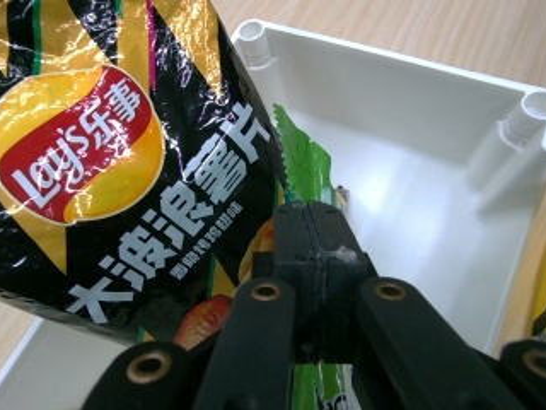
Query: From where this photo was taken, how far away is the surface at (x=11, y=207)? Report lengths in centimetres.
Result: approximately 12.2 centimetres
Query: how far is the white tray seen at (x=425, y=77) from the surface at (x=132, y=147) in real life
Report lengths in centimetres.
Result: approximately 16.5 centimetres
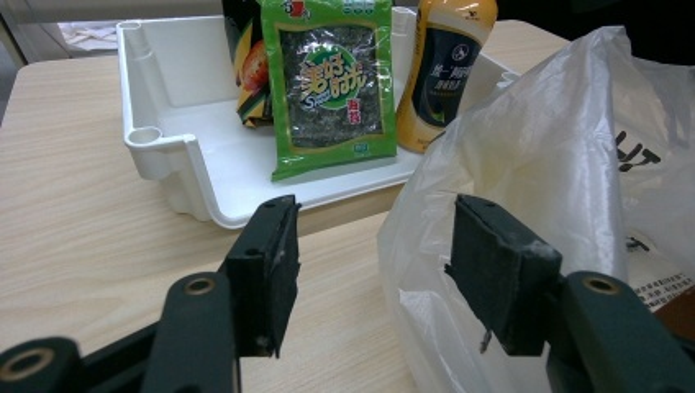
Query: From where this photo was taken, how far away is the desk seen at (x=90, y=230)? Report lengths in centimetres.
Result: approximately 23.8 centimetres
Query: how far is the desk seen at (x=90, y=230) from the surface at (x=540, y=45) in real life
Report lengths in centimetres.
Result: approximately 67.1 centimetres
